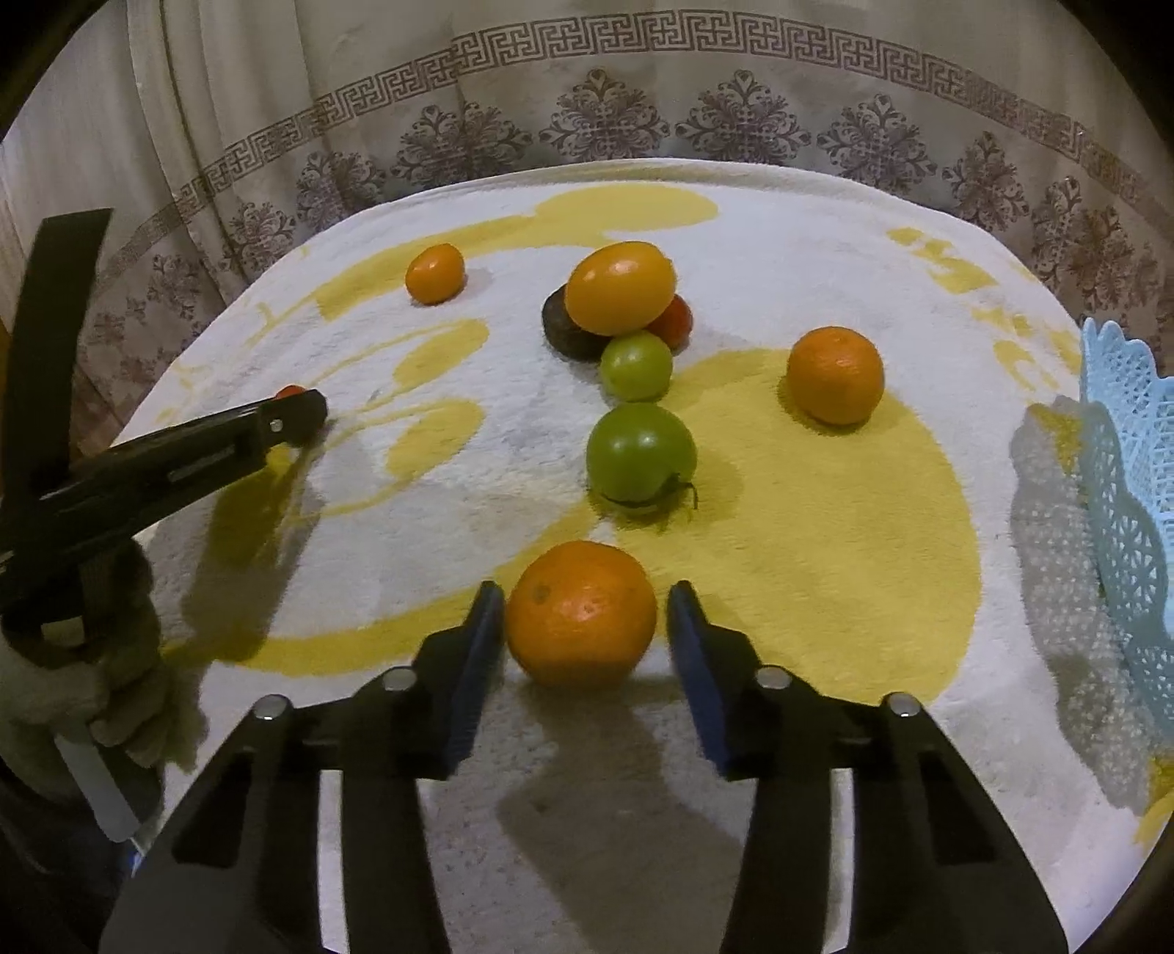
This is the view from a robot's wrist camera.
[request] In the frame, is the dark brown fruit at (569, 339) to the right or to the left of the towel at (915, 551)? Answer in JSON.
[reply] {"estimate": "left"}
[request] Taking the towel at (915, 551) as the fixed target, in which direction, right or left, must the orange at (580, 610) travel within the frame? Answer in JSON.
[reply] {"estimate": "right"}
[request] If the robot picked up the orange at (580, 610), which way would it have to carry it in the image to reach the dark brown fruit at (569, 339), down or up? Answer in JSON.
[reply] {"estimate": "up"}
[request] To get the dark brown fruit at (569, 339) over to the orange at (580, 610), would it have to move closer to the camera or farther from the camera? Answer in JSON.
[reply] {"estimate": "closer"}
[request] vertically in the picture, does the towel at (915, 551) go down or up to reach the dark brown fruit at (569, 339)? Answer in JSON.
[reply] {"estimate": "up"}
